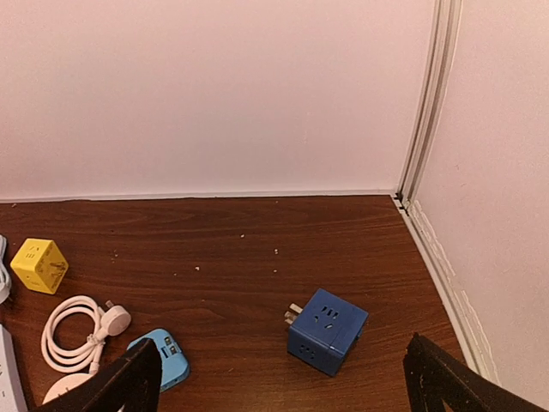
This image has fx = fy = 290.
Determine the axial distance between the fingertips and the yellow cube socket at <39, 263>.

17.5 cm

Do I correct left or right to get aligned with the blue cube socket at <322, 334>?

right

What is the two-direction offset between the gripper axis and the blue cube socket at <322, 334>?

right: 3.8 cm, down: 12.1 cm

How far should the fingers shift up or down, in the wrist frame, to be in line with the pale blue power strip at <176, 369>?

down: 16.9 cm

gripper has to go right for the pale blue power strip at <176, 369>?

nope

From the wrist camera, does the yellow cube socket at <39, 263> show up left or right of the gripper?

left

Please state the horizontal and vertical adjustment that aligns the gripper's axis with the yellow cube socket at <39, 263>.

left: 32.8 cm, down: 10.6 cm

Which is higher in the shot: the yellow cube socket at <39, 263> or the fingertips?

the yellow cube socket at <39, 263>

